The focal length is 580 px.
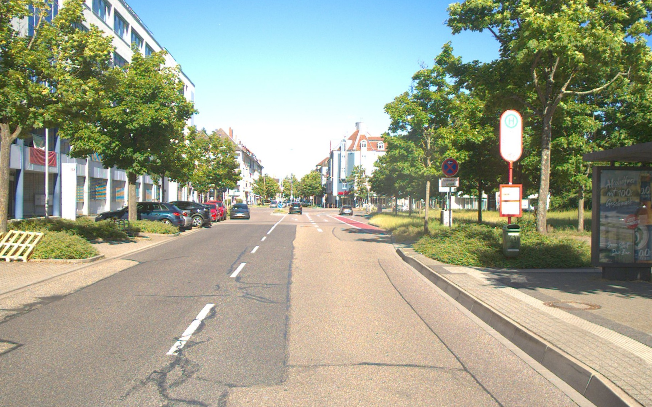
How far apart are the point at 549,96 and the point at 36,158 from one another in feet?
103

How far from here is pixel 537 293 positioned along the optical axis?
9324 millimetres

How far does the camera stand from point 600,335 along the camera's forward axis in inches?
243

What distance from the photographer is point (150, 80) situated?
974 inches

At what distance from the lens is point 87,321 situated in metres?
7.37

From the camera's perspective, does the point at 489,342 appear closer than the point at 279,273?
Yes

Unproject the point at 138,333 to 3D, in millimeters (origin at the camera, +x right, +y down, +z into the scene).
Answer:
(-2149, 1420, 6640)

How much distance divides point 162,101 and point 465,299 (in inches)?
724

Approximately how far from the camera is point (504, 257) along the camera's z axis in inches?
546

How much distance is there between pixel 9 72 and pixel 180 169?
18.5m

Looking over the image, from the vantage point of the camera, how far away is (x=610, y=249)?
11.3 meters

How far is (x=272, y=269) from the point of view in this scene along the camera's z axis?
13.2 metres

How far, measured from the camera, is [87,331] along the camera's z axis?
6801mm

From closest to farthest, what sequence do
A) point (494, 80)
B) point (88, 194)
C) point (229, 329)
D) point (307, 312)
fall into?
point (229, 329)
point (307, 312)
point (494, 80)
point (88, 194)

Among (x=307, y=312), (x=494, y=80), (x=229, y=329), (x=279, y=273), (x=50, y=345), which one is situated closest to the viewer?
(x=50, y=345)

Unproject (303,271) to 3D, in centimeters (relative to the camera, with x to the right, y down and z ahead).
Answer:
(-51, 146, 1296)

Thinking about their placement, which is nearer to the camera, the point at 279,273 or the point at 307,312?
the point at 307,312

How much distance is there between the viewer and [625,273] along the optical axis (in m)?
11.2

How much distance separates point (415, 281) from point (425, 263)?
2225mm

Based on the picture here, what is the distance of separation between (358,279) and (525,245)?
497 cm

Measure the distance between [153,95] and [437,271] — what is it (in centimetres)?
1693

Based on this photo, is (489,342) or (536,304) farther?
(536,304)

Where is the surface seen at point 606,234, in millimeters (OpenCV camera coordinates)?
(5430, 567, 11252)
